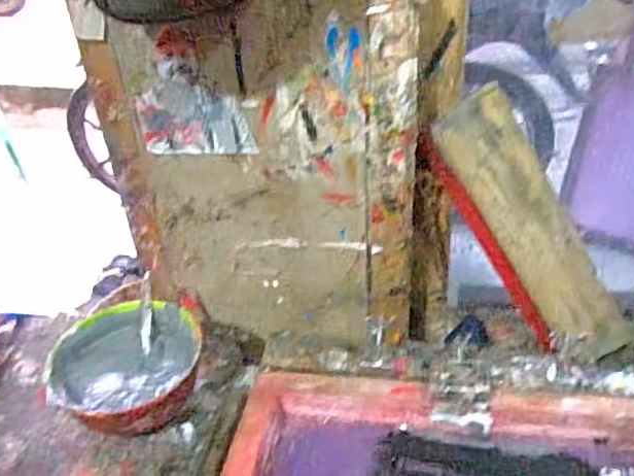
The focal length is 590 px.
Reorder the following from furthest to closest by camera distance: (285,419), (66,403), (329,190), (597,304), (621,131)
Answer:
(621,131)
(597,304)
(329,190)
(285,419)
(66,403)

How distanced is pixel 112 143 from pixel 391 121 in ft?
1.16

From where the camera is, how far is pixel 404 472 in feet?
1.98

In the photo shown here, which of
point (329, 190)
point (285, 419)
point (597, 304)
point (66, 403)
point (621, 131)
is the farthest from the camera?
point (621, 131)

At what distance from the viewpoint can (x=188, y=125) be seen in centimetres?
70.9

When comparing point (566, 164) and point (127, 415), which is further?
point (566, 164)

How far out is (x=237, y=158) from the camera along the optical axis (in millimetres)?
729

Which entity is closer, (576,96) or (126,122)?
(126,122)

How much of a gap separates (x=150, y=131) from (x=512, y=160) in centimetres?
44.8

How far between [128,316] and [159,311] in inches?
1.49

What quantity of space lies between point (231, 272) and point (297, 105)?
265 mm

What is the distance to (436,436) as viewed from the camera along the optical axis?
2.066 ft

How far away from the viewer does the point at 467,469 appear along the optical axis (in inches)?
23.76

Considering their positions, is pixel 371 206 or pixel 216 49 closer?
pixel 216 49

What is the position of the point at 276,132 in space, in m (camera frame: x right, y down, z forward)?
(-0.048, -0.125, 0.703)

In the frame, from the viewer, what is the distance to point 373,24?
2.045ft

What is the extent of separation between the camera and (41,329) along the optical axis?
2.740ft

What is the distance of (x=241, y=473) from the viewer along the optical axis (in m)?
0.57

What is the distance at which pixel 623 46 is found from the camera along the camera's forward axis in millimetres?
1910

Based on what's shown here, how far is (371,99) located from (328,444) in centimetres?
38.4

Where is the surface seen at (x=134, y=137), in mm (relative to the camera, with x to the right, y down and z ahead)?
(-228, -125, 733)

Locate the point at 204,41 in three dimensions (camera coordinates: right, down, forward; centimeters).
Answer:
(-12.2, -21.2, 63.7)

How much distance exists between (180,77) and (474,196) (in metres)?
0.39
